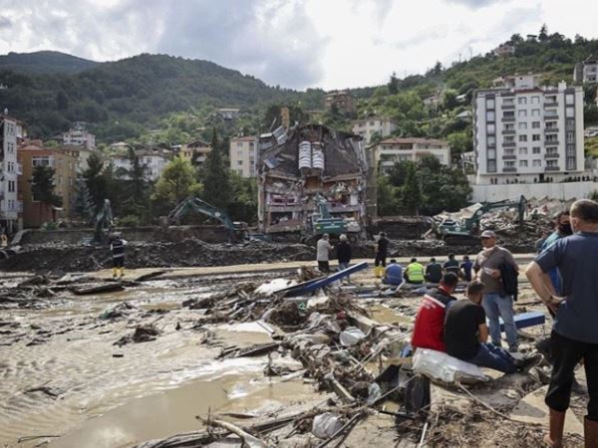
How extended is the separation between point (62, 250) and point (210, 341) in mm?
28135

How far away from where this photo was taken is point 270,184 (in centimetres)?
4901

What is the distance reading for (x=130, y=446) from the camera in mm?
5507

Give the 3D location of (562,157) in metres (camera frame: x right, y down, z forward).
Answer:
(38.66, -9.71, 73.68)

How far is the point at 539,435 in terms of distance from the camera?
4437mm

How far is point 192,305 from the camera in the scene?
50.3 ft

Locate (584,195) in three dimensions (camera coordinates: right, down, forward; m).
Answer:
(34.95, -3.47, 61.50)

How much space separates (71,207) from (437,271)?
6281 cm

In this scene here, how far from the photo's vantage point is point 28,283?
22711 millimetres

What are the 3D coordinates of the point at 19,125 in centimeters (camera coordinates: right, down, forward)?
(-3833, -1345, 6901)

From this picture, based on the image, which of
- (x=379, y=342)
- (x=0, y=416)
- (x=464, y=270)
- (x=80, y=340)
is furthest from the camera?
(x=464, y=270)

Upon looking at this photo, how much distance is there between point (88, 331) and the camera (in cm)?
1257

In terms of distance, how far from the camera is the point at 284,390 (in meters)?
7.11

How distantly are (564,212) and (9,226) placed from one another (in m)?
59.7

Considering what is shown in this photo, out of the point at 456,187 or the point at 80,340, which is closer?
the point at 80,340

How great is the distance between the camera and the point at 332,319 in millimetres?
10483

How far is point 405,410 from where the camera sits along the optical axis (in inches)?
204

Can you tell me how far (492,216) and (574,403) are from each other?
48.7m

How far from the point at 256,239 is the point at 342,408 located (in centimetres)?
3668

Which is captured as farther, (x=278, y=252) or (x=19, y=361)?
(x=278, y=252)

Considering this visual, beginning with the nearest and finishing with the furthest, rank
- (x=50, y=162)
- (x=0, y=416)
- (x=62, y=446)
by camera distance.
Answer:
(x=62, y=446), (x=0, y=416), (x=50, y=162)

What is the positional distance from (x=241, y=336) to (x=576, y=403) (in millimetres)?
6726

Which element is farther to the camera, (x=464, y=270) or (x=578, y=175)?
(x=578, y=175)
